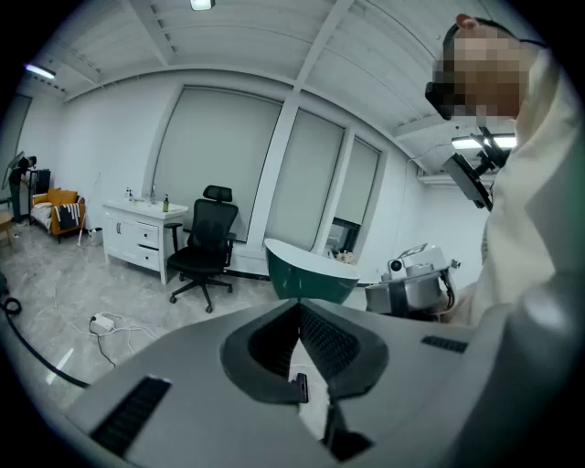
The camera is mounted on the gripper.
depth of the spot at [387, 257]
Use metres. Around 2.56 metres.
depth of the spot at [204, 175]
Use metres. Around 1.58 metres.
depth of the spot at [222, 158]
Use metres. Around 1.60 metres.
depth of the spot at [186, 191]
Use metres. Around 1.56 metres.
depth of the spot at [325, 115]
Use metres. Around 1.69 metres.
